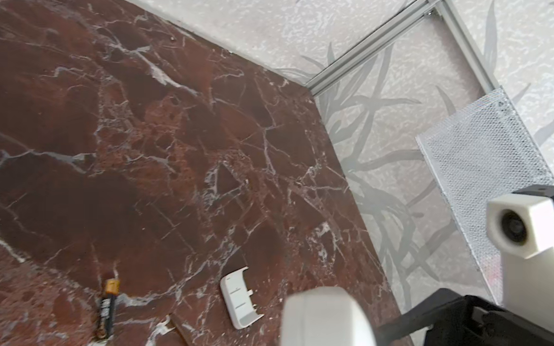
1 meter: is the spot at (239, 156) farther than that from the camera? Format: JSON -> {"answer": false}
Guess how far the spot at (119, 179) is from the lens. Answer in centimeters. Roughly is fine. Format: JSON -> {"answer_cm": 34}
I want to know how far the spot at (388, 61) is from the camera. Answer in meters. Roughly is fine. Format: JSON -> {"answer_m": 0.74}
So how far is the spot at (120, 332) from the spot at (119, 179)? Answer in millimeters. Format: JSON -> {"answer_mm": 128}
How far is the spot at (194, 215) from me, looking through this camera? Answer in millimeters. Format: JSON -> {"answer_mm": 383}
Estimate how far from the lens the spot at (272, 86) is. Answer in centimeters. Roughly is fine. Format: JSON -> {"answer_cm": 66}
